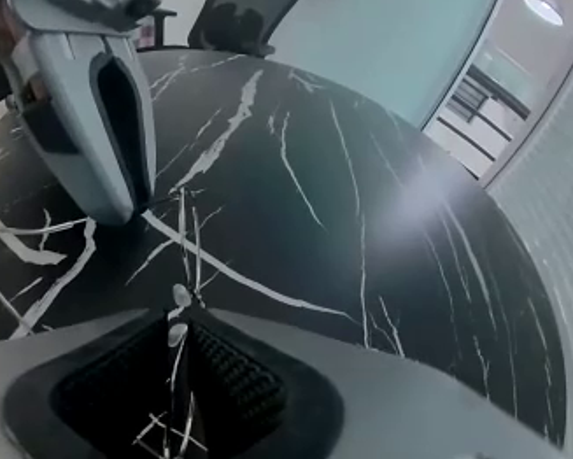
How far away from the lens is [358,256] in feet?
0.781

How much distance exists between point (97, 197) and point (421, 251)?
29.8 cm

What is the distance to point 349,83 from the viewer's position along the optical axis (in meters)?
1.519

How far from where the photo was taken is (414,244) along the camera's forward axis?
0.951 feet

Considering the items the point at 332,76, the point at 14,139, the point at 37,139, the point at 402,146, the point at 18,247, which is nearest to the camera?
the point at 37,139

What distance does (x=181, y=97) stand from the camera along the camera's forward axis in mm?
279

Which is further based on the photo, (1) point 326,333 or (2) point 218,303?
(1) point 326,333

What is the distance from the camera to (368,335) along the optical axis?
195 millimetres

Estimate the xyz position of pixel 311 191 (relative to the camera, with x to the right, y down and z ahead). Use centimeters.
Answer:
(2.4, -3.6, 26.4)

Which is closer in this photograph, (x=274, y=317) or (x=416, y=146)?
(x=274, y=317)

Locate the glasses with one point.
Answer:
[172, 435]

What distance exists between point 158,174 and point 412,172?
1.215ft

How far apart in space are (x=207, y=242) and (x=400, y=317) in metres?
0.162

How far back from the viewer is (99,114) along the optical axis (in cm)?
8.9

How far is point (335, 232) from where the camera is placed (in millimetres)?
244

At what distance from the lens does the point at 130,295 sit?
130 millimetres

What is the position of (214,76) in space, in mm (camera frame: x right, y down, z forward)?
(-99, -239, 359)

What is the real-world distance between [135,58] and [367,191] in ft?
0.880
